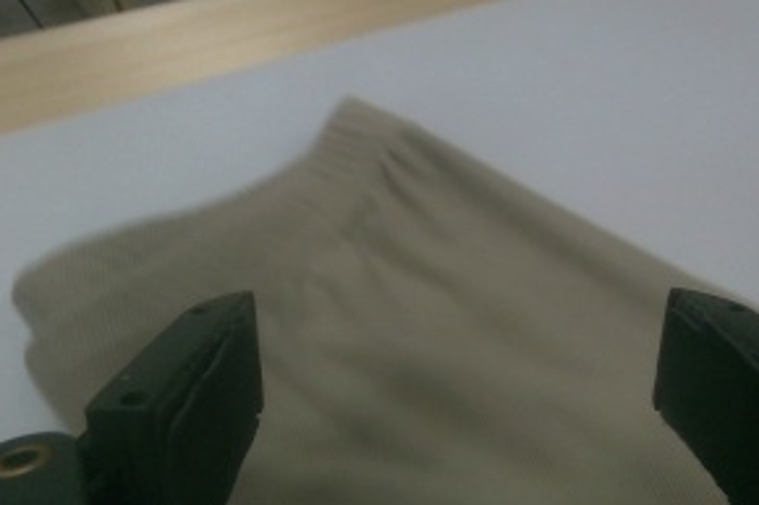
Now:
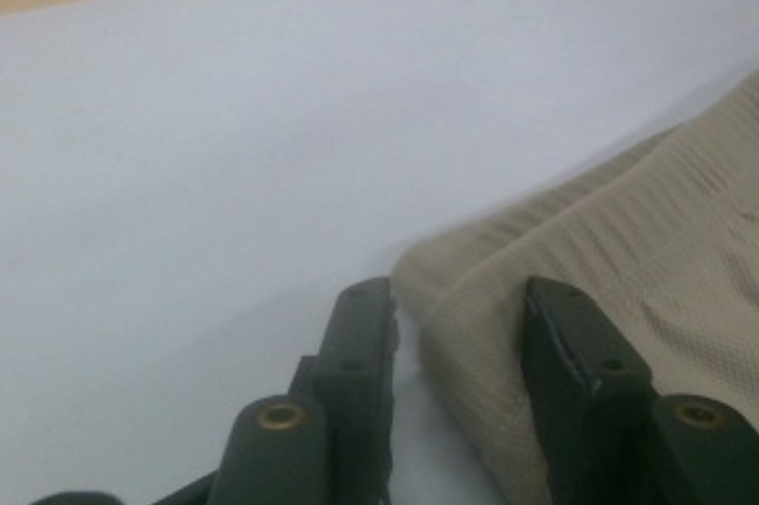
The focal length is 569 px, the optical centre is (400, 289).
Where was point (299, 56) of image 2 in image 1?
[190, 162]
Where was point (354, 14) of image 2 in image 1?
[238, 123]
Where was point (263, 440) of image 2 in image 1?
on the gripper
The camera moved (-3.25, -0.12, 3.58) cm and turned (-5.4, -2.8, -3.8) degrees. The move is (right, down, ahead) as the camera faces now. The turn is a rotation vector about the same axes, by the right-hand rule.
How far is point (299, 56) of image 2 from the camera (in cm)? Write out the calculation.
Match in image 1: (190, 162)
Lens distortion: small
Corrected for the turn = (190, 162) rotated by (5.4, 2.8, 3.8) degrees = (227, 94)
Parallax in x = 227 - 299 = -72 px
Pixels from centre = 227 - 400 = -173 px
Depth = (focal length · move right - pixels from centre · move ahead) / parallax = (569 · (-3.25) - (-173) · 3.58) / (-72) = (-1849.25 - (-619.34)) / (-72) = -1229.91 / (-72) = 17.1 cm
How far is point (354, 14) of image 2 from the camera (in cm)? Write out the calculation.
Match in image 1: (238, 123)
Lens distortion: small
Corrected for the turn = (238, 123) rotated by (5.4, 2.8, 3.8) degrees = (276, 56)
Parallax in x = 276 - 354 = -78 px
Pixels from centre = 276 - 400 = -124 px
Depth = (focal length · move right - pixels from centre · move ahead) / parallax = (569 · (-3.25) - (-124) · 3.58) / (-78) = (-1849.25 - (-443.92)) / (-78) = -1405.33 / (-78) = 18.0 cm
